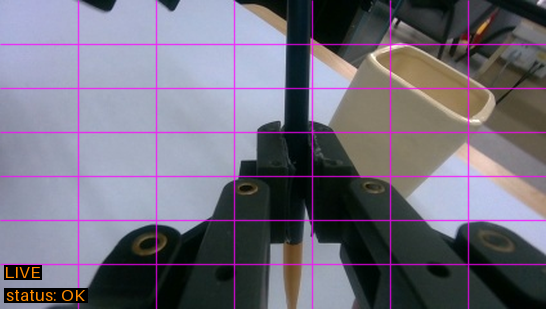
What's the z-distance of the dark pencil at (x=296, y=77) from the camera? 10cm
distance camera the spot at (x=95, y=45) 30cm
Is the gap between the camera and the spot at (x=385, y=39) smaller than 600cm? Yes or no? yes
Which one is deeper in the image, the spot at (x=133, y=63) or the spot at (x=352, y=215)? the spot at (x=133, y=63)
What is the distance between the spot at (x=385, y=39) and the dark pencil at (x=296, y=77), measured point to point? 325cm
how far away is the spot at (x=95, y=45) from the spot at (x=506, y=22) 407cm
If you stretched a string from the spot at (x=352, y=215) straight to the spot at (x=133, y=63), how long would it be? 30cm
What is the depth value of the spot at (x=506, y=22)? 302cm
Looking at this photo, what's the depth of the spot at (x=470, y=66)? 309cm
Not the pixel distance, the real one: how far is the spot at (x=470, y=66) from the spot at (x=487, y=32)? 48cm
